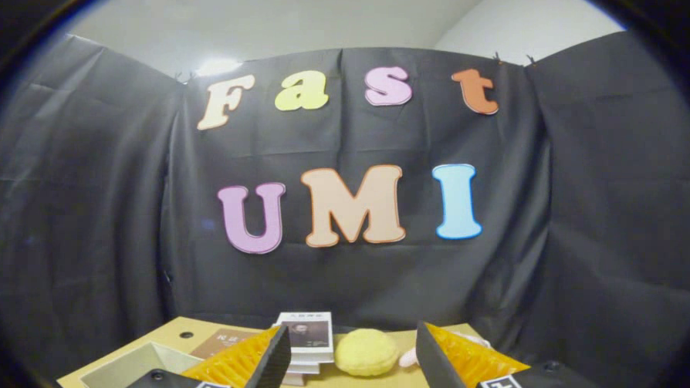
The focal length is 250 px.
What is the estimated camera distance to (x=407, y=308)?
853 millimetres

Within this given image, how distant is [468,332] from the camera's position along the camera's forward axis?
0.68 meters

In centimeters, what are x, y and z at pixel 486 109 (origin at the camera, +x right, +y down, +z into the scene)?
(64.7, -48.2, 99.9)

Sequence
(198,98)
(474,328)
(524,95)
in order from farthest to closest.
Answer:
1. (198,98)
2. (524,95)
3. (474,328)

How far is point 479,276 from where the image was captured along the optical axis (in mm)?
841

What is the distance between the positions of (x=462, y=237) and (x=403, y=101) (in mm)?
703

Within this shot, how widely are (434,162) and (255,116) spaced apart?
82.6 cm

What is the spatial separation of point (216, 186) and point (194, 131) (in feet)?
1.28

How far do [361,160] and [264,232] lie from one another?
1.681 feet

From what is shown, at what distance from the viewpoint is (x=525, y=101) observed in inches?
37.32

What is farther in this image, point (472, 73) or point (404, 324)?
point (472, 73)

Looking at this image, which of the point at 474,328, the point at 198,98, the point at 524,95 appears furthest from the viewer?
the point at 198,98

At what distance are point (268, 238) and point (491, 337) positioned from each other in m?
1.09

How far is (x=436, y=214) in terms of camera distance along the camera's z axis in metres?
0.93

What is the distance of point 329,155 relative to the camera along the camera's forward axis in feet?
3.32

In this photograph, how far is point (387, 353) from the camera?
0.49m

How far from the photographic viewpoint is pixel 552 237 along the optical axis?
0.81 m

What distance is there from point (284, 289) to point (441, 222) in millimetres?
702

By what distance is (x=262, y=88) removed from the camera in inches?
43.90

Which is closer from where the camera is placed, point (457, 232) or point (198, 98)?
point (457, 232)

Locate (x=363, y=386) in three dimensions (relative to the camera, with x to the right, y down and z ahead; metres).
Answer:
(0.039, 0.520, 0.434)

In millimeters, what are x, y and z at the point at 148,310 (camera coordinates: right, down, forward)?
(-880, 529, 740)

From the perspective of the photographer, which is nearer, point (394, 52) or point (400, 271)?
point (400, 271)
